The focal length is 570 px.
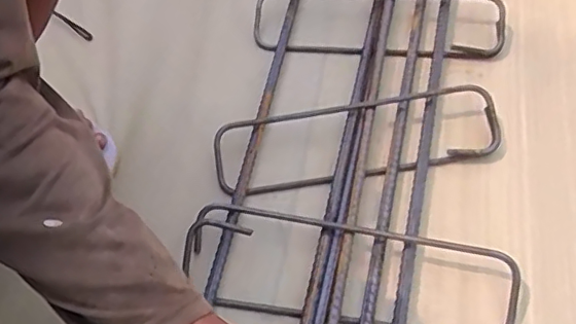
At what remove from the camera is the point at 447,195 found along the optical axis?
24.52 inches

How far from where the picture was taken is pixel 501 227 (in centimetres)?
60.4

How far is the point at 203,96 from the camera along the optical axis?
0.713m

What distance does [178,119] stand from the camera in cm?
69.9

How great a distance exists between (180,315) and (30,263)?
0.091 meters

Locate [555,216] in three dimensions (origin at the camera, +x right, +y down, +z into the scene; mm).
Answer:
(272, 55, 606)

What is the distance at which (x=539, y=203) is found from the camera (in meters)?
0.614

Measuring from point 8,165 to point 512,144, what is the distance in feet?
1.736

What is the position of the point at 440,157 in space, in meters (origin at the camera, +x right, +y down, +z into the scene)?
(0.166, -0.005, 0.639)

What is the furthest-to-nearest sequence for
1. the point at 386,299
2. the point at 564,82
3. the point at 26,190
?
the point at 564,82 → the point at 386,299 → the point at 26,190

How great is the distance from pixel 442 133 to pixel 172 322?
1.490ft

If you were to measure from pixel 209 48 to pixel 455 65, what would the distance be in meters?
0.315

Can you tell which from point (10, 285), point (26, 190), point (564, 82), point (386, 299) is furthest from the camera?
point (564, 82)

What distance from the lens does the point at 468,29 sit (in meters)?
0.749

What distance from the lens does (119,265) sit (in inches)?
12.56

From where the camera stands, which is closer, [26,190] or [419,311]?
[26,190]

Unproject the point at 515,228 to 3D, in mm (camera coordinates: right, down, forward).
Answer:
(230, 67, 602)

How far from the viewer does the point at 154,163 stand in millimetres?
689

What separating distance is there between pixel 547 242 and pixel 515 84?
0.200m

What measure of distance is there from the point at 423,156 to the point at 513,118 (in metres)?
0.123

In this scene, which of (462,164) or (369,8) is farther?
(369,8)

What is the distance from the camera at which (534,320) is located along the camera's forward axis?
555mm

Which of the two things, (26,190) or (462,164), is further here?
(462,164)
